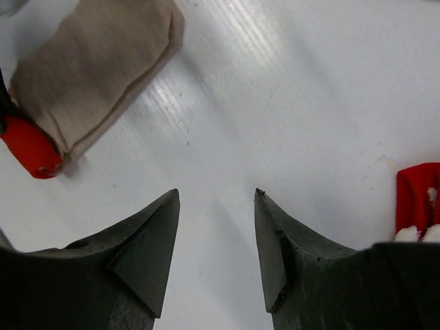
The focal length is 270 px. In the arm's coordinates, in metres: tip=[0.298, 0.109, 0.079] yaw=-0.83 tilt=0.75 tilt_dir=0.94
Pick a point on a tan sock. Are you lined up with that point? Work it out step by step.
Tan sock: at (96, 69)
Where the gripper would land if lowered vertically: (235, 174)
Gap right in the image ≈ -0.112 m
Gap up in the image ≈ 0.085 m
Image right, in the arm's axes = (cos(yaw), sin(yaw)) = (cos(-0.83), sin(-0.83)) = (0.675, -0.738)
Image up, in the arm's axes = (-sin(yaw), cos(yaw)) = (0.738, 0.675)
Move = gap right × image right + gap up × image up = -0.112 × (0.675, -0.738) + 0.085 × (0.738, 0.675) = (-0.013, 0.140) m
New position = tip + move = (0.298, 0.109) + (-0.013, 0.140) = (0.285, 0.249) m
Distance to move = √((-0.013)² + 0.140²) = 0.141 m
Lined up (within 0.02 m)? 0.141 ≥ 0.02, so no
